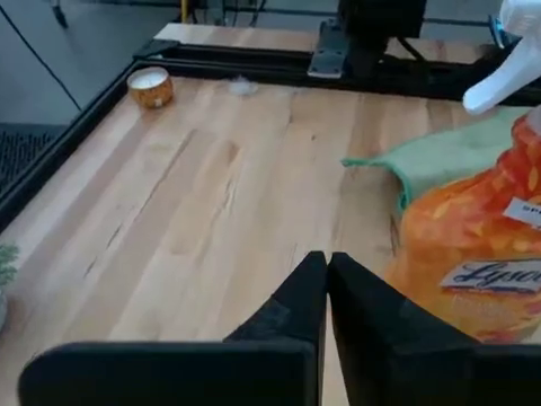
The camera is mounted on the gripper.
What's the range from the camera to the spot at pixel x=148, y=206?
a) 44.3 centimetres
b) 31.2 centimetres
a
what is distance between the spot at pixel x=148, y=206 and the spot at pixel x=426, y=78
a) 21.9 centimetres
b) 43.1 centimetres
b
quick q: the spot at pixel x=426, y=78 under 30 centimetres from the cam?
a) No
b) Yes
a
